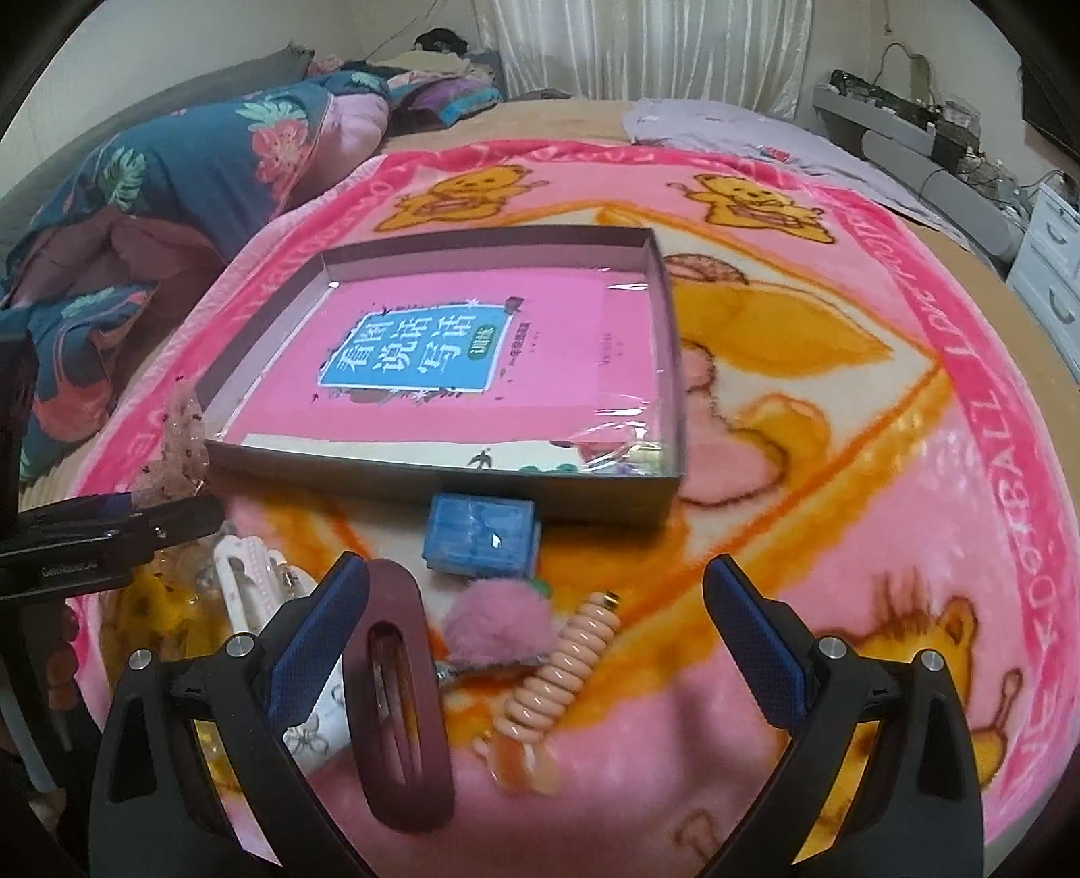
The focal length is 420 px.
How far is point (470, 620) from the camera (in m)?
0.127
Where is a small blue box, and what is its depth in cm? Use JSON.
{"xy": [478, 537], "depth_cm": 15.2}
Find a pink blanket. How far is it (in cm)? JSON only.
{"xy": [875, 467], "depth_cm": 17.5}
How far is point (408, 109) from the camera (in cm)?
90.1
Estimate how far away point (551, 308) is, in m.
0.277
